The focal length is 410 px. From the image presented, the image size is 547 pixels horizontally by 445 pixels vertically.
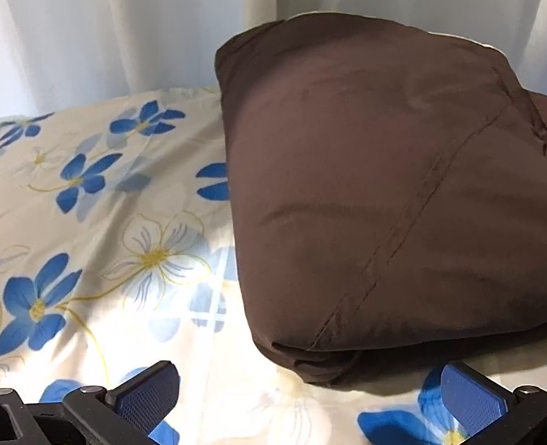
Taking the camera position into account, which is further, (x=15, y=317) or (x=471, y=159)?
(x=15, y=317)

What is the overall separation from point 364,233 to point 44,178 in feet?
1.370

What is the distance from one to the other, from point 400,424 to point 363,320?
7.9 centimetres

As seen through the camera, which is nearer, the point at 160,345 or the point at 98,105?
the point at 160,345

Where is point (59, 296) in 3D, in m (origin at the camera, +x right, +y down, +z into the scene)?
(-0.183, 0.059, 0.306)

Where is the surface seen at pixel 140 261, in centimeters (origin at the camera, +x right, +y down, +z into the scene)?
(-10.9, 3.0, 32.0)

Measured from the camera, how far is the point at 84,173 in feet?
1.437

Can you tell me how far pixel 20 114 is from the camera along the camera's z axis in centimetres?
64.6

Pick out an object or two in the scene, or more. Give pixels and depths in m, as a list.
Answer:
- dark brown garment [416, 199]: 0.206 m
- flowered bed sheet [33, 243]: 0.362 m

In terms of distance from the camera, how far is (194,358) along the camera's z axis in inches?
9.89

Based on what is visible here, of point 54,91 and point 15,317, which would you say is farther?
point 54,91

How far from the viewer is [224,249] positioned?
31.6 centimetres

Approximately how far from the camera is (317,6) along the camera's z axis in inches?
22.17

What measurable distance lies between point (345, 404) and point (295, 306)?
7.7 cm

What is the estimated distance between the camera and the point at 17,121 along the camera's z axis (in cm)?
59.6

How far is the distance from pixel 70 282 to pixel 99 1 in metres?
0.471

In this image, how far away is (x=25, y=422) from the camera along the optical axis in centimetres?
6.9

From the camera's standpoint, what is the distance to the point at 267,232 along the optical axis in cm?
22.1
